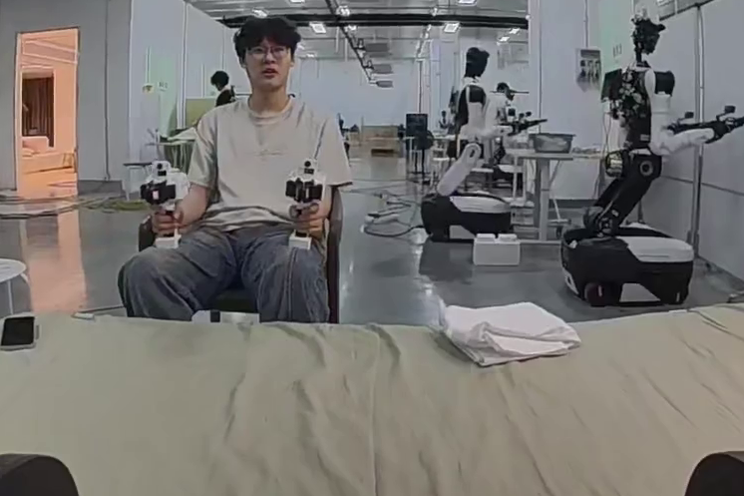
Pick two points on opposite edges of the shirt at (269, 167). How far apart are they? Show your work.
True size ≈ 30.5 cm
Edge pixels: (263, 115), (276, 223)
Apparent size = √((276 − 263)² + (223 − 115)²) = 109 px
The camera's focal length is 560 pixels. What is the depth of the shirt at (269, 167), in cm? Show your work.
Depth = focal length × true size ÷ apparent size = 560 × 30.5 ÷ 109 = 156.7 cm
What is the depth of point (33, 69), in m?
6.559
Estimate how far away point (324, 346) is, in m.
1.090
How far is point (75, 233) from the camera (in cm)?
484.3
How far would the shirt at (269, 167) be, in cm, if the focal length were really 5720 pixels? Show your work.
Depth = focal length × true size ÷ apparent size = 5720 × 30.5 ÷ 109 = 1600.6 cm
